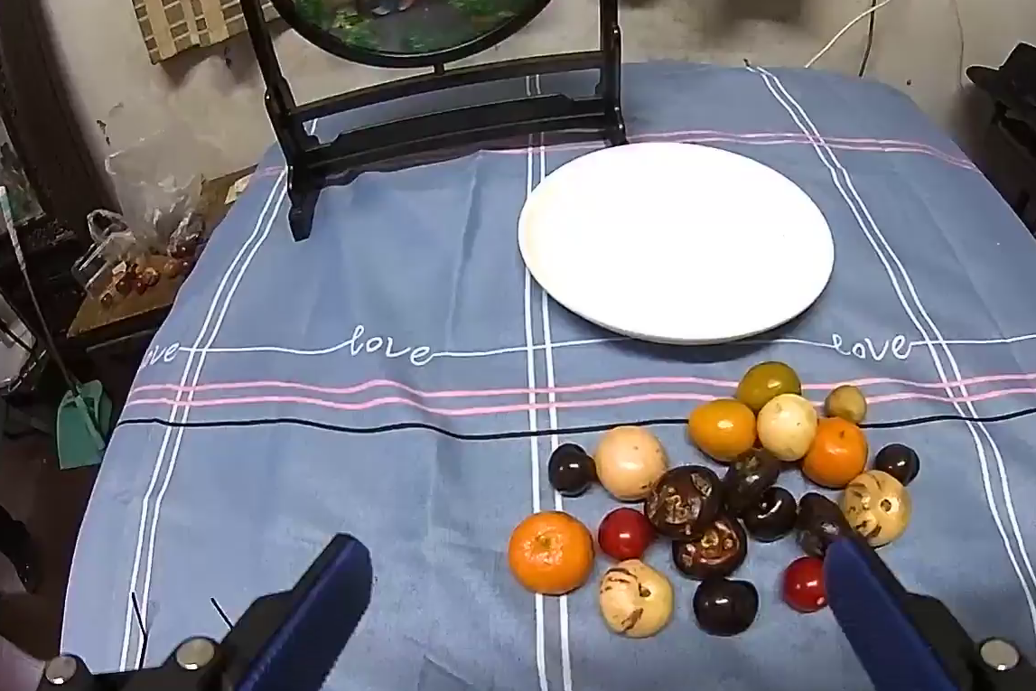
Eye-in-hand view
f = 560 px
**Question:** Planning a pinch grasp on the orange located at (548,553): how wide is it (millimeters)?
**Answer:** about 46 millimetres

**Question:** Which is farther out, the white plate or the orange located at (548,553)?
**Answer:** the white plate

